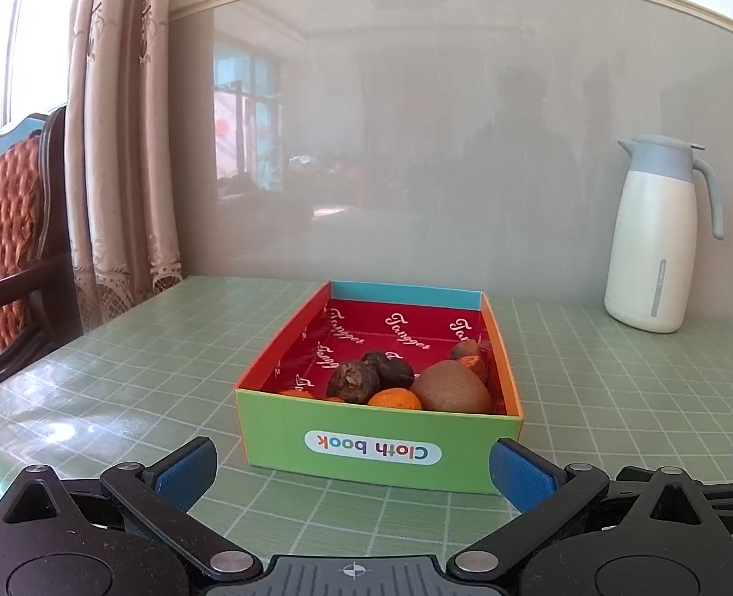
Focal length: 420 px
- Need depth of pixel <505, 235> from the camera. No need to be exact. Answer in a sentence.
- Pixel <505, 235> sits 62 cm from the camera.
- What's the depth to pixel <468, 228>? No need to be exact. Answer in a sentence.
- The distance from the camera to pixel <468, 228> is 64 cm.
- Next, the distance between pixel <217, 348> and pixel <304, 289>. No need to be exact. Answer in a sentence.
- Pixel <217, 348> and pixel <304, 289> sit about 22 cm from each other.
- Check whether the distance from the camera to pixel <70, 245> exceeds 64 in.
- No
